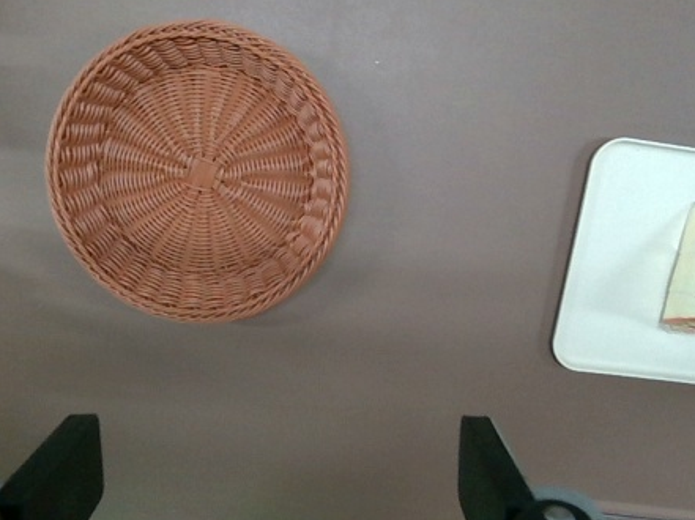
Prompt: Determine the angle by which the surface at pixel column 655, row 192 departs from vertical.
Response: Approximately 90 degrees

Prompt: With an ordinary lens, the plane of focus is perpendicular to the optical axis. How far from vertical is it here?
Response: Approximately 76 degrees

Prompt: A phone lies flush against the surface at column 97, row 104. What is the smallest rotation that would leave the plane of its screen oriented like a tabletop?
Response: Approximately 54 degrees

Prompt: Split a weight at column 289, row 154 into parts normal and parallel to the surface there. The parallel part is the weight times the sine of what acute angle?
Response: Approximately 4 degrees

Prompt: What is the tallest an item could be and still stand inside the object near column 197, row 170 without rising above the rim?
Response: Approximately 4.5cm

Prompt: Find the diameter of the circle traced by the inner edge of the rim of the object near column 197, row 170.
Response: Approximately 27.4cm

